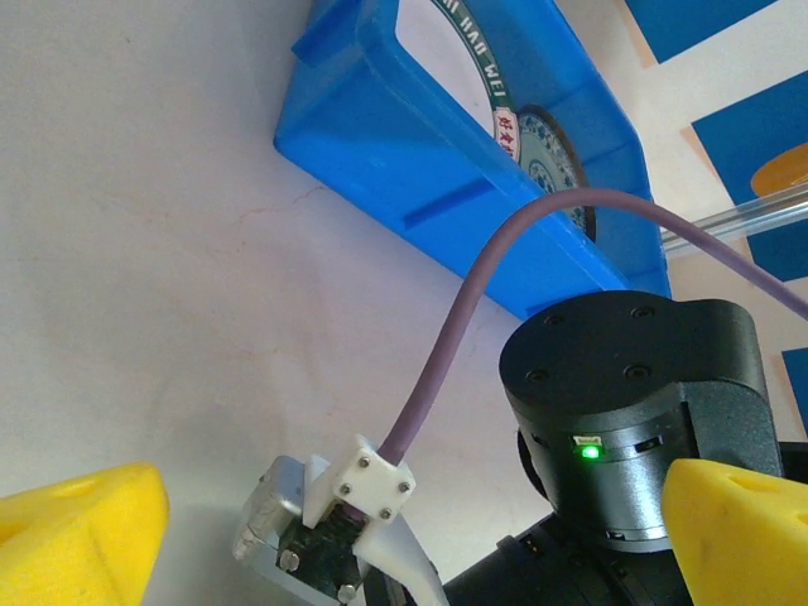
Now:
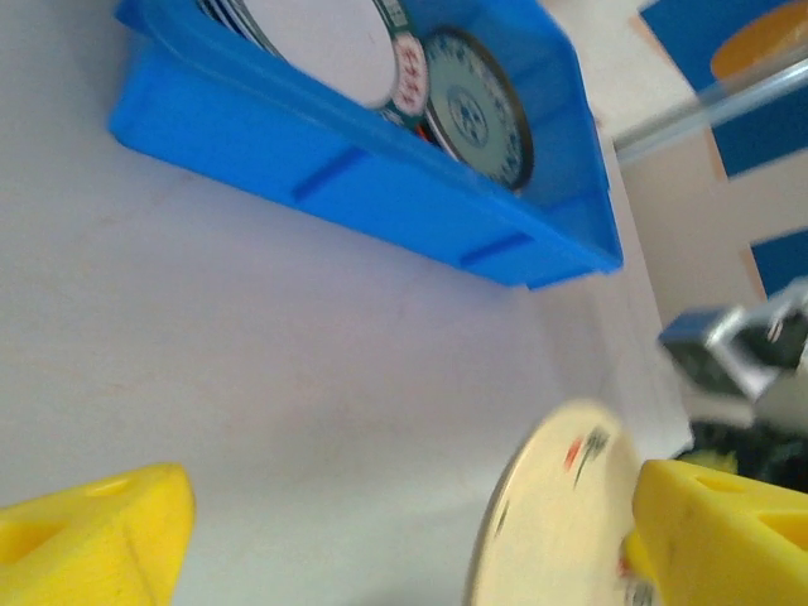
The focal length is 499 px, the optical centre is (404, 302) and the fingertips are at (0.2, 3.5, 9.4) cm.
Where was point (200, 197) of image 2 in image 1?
[327, 208]
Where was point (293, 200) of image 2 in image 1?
[403, 226]
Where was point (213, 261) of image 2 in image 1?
[332, 266]
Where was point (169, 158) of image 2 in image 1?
[310, 168]
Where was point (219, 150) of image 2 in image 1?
[359, 168]
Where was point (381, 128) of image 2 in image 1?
[510, 166]
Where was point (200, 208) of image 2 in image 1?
[326, 217]
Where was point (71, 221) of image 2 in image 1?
[233, 204]
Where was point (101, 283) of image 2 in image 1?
[248, 261]
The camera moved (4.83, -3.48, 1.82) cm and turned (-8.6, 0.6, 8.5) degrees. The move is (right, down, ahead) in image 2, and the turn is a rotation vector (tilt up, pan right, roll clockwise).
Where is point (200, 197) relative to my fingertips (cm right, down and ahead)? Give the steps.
Match in image 1: (327, 208)
Lens distortion: small
Corrected for the turn = (327, 208) rotated by (8.6, -0.6, -8.5) degrees = (299, 141)
Shift in x = 299 - 200 = 99 px
Pixels from centre = 299 - 404 = -105 px
Depth = (focal length * move right - pixels from centre * move ahead) / shift = (499 * 4.83 - (-105) * 1.82) / 99 = (2410.17 - (-191.1)) / 99 = 2601.27 / 99 = 26.3 cm
Right of the camera ~ -10.9 cm
Down from the camera ~ -5.6 cm
Offset = (right, down, depth) - fingertips = (-10.9, -5.6, 26.3) - (0.2, 3.5, 9.4) = (-11.1, -9.1, 16.9) cm
Is that point where the fingertips would close? no
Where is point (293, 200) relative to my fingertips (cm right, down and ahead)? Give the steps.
Match in image 1: (403, 226)
Lens distortion: small
Corrected for the turn = (403, 226) rotated by (8.6, -0.6, -8.5) degrees = (380, 149)
Shift in x = 380 - 293 = 87 px
Pixels from centre = 380 - 404 = -24 px
Depth = (focal length * move right - pixels from centre * move ahead) / shift = (499 * 4.83 - (-24) * 1.82) / 87 = (2410.17 - (-43.68)) / 87 = 2453.85 / 87 = 28.2 cm
Right of the camera = (x - centre x) * depth / focal length = (293 - 404) * 28.2 / 499 = -6.3 cm
Down from the camera = (y - centre y) * depth / focal length = (200 - 302) * 28.2 / 499 = -5.8 cm
Offset = (right, down, depth) - fingertips = (-6.3, -5.8, 28.2) - (0.2, 3.5, 9.4) = (-6.5, -9.3, 18.8) cm
Is that point where the fingertips would close? no
